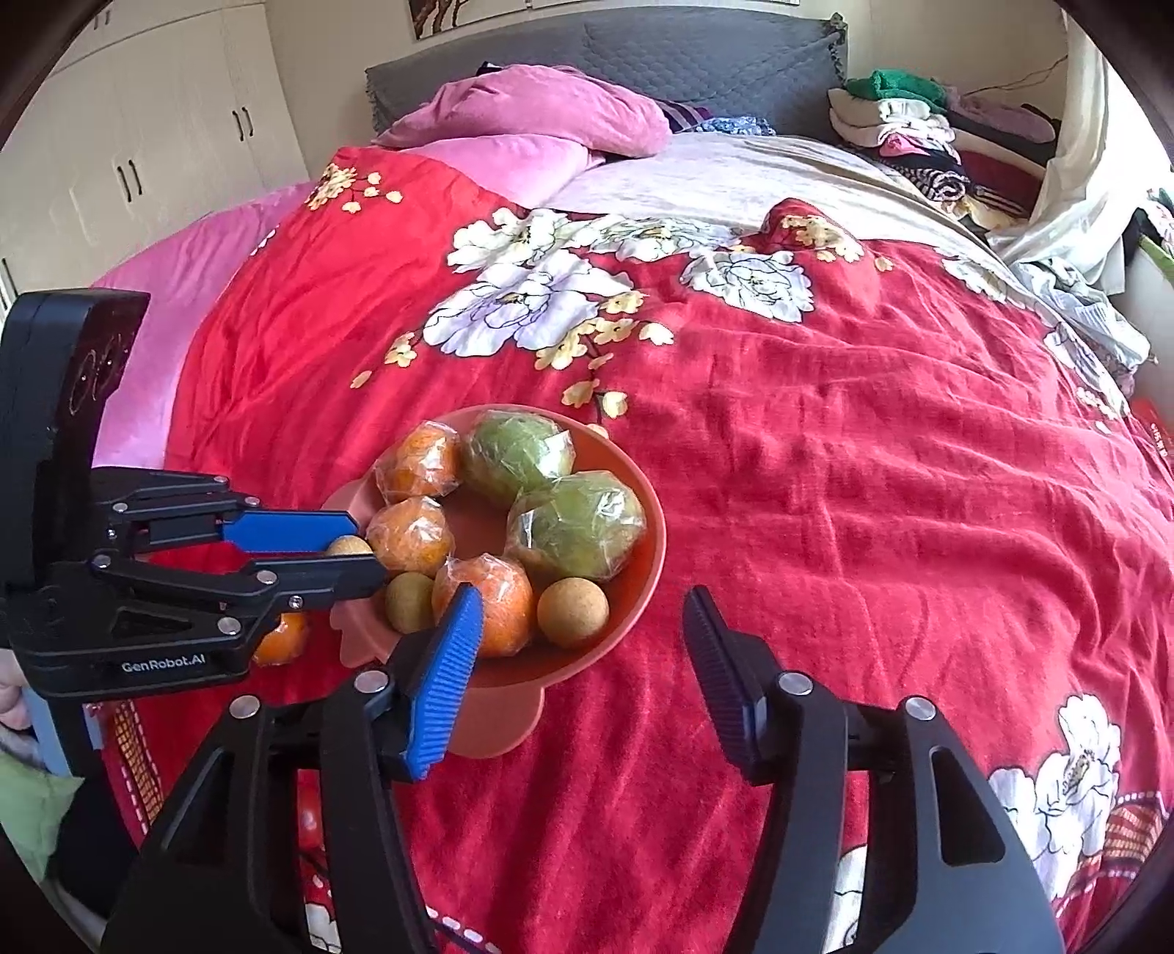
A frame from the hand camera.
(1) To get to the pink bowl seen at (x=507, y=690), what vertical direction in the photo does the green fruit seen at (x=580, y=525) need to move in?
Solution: Down.
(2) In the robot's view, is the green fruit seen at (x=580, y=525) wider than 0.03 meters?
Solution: Yes.
